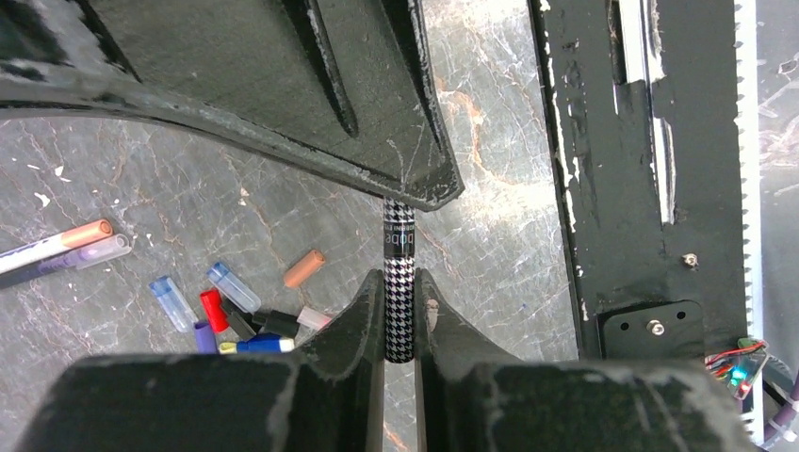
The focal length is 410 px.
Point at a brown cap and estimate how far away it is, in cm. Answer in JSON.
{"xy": [81, 235], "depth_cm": 28.0}
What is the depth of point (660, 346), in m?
0.295
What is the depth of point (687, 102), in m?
0.258
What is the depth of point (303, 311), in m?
0.295
